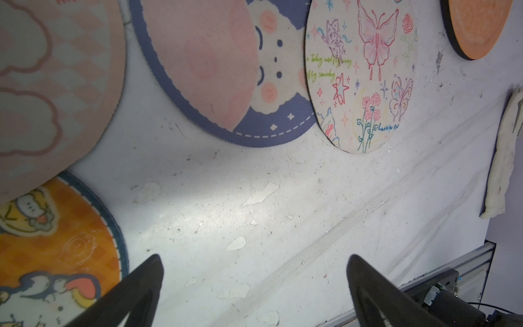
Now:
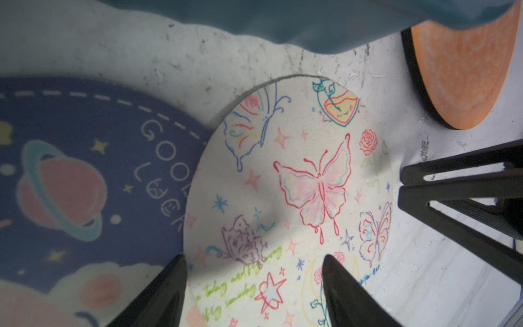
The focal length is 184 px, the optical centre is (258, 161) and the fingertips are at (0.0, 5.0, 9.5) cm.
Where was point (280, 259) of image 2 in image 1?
[349, 69]
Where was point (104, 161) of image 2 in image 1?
out of view
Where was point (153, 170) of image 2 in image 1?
out of view
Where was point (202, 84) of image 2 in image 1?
out of view
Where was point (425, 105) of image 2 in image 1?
[445, 24]
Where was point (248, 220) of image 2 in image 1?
[339, 26]
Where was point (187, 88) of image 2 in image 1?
out of view
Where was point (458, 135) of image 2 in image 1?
[462, 64]
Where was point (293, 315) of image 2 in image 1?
[347, 118]
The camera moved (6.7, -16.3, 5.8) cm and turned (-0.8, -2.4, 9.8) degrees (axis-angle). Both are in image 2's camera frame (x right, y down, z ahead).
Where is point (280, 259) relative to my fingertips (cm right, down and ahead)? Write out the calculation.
Same point in image 1: (349, 69)
Lens distortion: small
Without the rotation = (349, 69) rotated by (0.8, 2.4, -9.8) degrees = (342, 49)
Parallax in y = 49 − 259 = -210 px
Pixels from centre = 49 − 161 = -112 px
Depth = (focal length × move down − pixels from centre × move ahead) / parallax = (184 × (-16.3) − (-112) × 5.8) / (-210) = (-2999.2 − (-649.6)) / (-210) = -2349.6 / (-210) = 11.2 cm
Right of the camera ≈ 1.4 cm
Down from the camera ≈ 5.6 cm
Offset = (right, down, depth) − fingertips = (1.4, 5.6, 11.2) − (0.0, 5.0, 9.5) = (1.4, 0.6, 1.7) cm
Between the fingers? maybe
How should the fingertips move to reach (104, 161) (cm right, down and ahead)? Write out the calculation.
Same point in image 1: out of view, so can't triangulate
Depth ≈ 7.9 cm
Right of the camera = (x − centre x) × depth / focal length = (104 − 258) × 7.9 / 184 = -6.6 cm
Down from the camera = (y − centre y) × depth / focal length = (161 − 161) × 7.9 / 184 = 0.0 cm
Offset = (right, down, depth) − fingertips = (-6.6, 0.0, 7.9) − (0.0, 5.0, 9.5) = (-6.6, -5.0, -1.6) cm
Between the fingers? no
